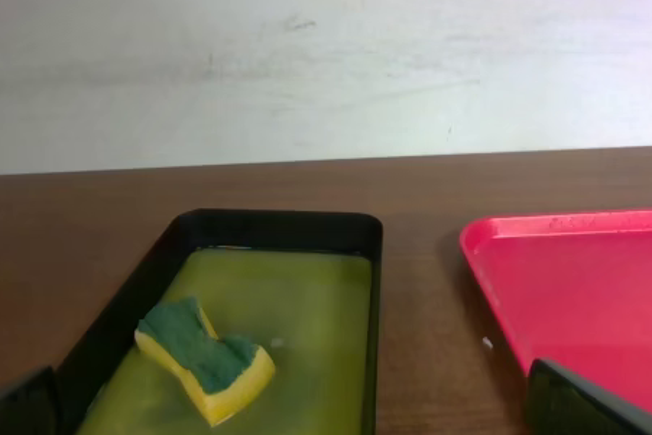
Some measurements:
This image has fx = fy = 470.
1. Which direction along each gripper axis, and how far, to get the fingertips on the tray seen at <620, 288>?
25.4 cm right, 13.5 cm down, 23.4 cm forward
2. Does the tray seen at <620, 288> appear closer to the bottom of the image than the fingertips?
no
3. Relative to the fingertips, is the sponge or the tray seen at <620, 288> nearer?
the sponge
